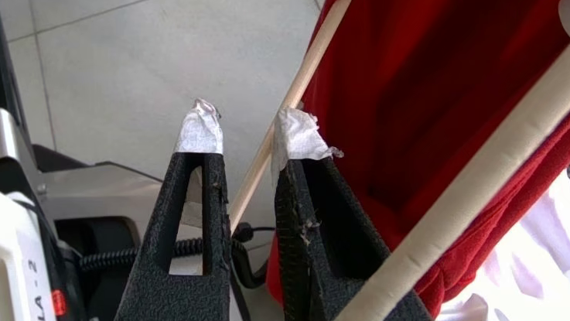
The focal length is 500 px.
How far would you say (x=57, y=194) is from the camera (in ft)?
2.143

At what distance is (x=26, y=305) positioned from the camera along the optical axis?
34.0cm

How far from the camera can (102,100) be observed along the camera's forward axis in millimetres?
993

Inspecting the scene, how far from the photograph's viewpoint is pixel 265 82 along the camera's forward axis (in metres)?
1.016

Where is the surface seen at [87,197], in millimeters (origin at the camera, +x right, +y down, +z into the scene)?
(-267, 51, 651)

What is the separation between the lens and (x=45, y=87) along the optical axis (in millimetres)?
1005

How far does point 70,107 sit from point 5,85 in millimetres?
569

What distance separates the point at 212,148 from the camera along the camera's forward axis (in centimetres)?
10.1

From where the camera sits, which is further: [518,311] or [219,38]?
[219,38]

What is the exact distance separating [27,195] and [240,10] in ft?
2.526

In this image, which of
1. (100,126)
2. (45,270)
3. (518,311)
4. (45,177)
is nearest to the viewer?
(45,270)

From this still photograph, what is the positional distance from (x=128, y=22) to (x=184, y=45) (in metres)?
0.147

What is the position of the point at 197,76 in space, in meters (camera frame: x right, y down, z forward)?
(-0.182, -0.175, 1.020)

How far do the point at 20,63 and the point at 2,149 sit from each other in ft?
2.414

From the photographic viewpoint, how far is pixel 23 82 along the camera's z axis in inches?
39.84

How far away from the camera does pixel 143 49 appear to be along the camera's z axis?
3.429ft

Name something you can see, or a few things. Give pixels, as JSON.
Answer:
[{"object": "hanger", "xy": [520, 133]}]

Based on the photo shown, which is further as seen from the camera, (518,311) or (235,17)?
(235,17)
